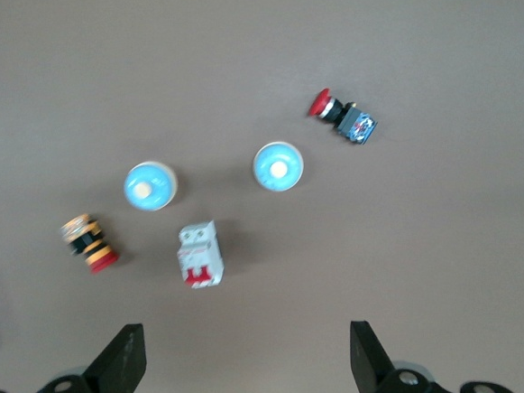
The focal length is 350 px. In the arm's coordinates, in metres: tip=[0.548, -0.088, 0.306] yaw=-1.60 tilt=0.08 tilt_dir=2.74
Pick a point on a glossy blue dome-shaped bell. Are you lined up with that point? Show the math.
Glossy blue dome-shaped bell: at (151, 183)
Spot straight below the gripper: (267, 201)
Error right in the image ~ -0.142 m
Error up in the image ~ 0.030 m
Image right, in the arm's axes = (cos(yaw), sin(yaw)) = (cos(-1.60), sin(-1.60)) = (-0.029, -1.000)
Image up, in the arm's axes = (-sin(yaw), cos(yaw)) = (1.000, -0.029)
Move = error right * image right + error up * image up = -0.142 * (-0.029, -1.000) + 0.030 * (1.000, -0.029) = (0.034, 0.141) m
Goal = tip + move = (0.548, -0.088) + (0.034, 0.141) = (0.582, 0.053) m
Distance to move = sqrt(0.034**2 + 0.141**2) = 0.145 m
Lined up (within 0.02 m)? 0.145 >= 0.02, so no
